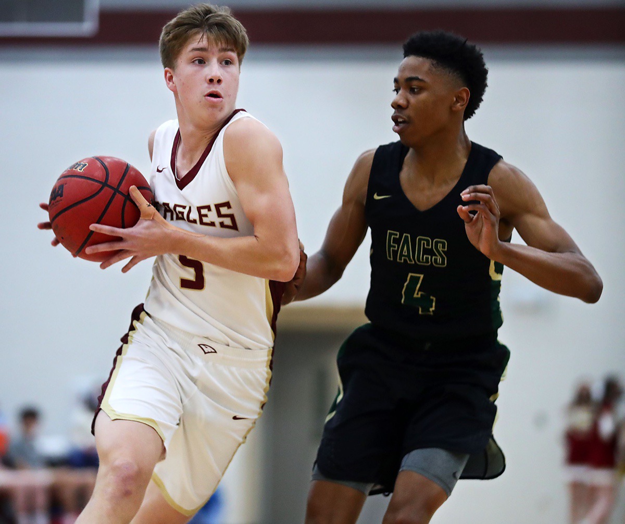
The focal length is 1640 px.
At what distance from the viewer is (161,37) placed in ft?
21.4

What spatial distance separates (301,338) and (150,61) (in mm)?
4035

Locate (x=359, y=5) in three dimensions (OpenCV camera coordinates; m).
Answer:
(0.57, -3.13, 20.12)

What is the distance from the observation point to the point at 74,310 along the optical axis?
19.6 meters

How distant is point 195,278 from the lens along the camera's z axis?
6465mm

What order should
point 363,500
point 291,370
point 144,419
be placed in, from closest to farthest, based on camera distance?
point 144,419 < point 363,500 < point 291,370

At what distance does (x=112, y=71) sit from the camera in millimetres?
20062

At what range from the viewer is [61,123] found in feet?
66.0

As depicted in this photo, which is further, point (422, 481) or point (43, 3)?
point (43, 3)

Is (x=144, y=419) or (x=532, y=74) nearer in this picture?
(x=144, y=419)

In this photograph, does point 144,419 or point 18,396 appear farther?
point 18,396

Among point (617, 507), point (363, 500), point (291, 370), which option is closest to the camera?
point (363, 500)

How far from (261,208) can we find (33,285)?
558 inches

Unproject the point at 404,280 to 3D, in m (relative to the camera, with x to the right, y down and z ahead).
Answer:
(0.39, 0.08, 6.96)

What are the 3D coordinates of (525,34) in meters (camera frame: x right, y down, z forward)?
(2.54, -2.71, 19.59)

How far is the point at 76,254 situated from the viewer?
247 inches

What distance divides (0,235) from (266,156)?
14471 millimetres

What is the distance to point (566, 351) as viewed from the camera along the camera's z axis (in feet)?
61.5

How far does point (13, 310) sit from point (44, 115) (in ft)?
7.95

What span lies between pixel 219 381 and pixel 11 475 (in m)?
10.8

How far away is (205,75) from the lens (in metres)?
6.17

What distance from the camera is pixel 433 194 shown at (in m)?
6.91

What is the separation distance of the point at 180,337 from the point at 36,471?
10971mm
